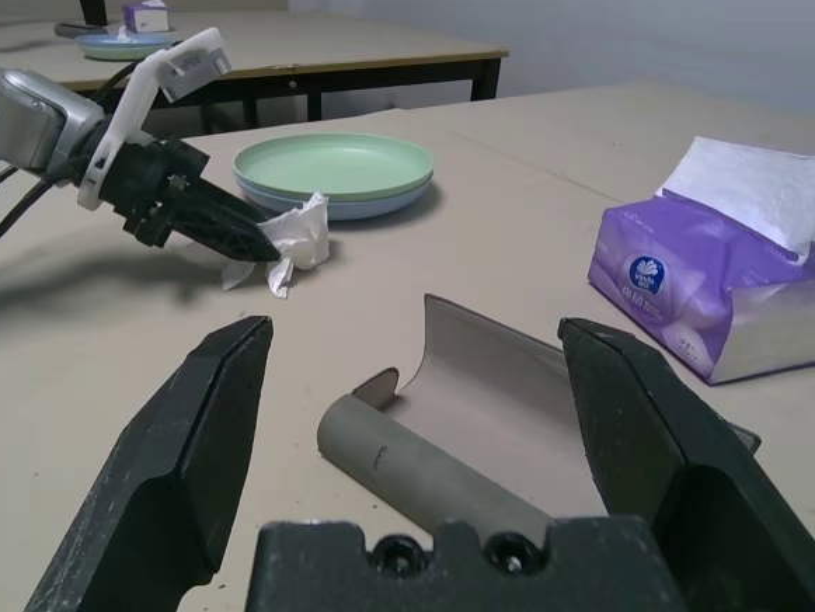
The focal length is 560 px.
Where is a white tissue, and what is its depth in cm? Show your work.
Pixel: (763, 188)
Edges: (734, 219), (766, 149)
Size in pixels = sqrt((766 - 734)**2 + (219 - 149)**2) = 77 px
Physical size ~ 4.6 cm
Distance from the camera = focal length * physical size / size in pixels = 560 * 4.6 / 77 = 33.5 cm
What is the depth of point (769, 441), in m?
0.271
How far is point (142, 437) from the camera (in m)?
0.084
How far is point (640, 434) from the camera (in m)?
0.089
